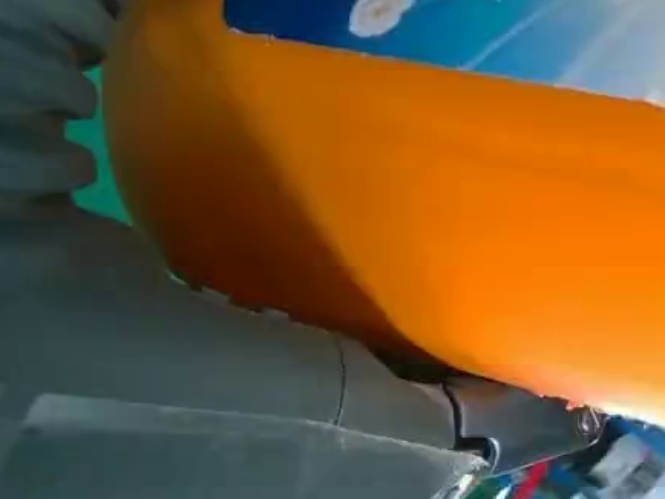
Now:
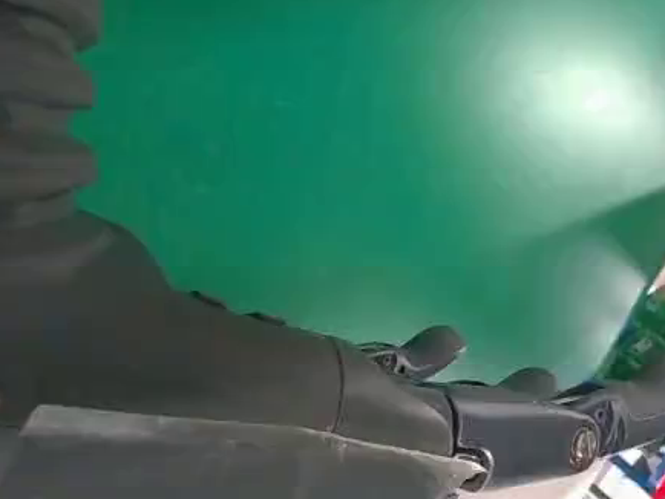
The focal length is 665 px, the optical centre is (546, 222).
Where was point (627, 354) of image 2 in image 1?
out of view
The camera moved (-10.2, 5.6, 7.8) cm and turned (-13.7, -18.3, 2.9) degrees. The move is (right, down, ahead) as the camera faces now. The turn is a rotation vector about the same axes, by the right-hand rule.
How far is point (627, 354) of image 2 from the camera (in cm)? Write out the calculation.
Match in image 1: out of view, so can't triangulate
Estimated depth: about 264.3 cm
